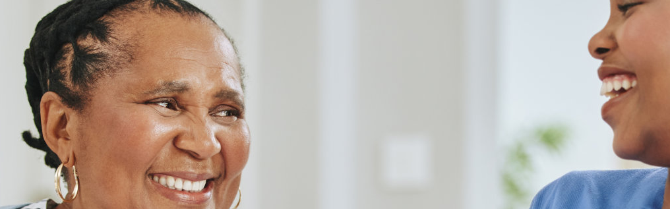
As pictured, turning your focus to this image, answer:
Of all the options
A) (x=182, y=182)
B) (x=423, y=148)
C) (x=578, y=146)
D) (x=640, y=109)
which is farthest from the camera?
(x=578, y=146)

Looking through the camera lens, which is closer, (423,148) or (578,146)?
(423,148)

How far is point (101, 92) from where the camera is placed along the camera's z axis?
1228mm

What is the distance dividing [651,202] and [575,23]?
15.9 feet

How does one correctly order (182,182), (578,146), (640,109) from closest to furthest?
1. (640,109)
2. (182,182)
3. (578,146)

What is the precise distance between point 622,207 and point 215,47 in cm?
57

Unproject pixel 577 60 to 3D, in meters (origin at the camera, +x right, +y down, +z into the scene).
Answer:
(1.49, -0.27, 5.72)

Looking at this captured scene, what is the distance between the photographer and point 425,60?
8.80 ft

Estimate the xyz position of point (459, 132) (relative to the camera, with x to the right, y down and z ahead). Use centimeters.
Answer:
(35, 8, 266)

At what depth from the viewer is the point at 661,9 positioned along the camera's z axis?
916mm

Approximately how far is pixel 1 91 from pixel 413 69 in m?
1.46

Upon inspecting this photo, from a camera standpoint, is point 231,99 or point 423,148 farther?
point 423,148

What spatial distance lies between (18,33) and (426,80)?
153 centimetres

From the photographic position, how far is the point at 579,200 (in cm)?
111

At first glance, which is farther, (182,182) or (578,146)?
(578,146)

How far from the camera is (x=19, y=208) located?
139 centimetres

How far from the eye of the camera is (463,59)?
266cm

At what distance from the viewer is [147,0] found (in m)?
1.29

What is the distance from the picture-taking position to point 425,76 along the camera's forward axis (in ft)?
8.81

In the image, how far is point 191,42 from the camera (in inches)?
49.1

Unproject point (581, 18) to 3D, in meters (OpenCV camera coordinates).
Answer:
(1.52, -0.53, 5.73)

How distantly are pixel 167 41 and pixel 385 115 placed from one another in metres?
1.52

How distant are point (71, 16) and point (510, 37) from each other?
4.80 meters
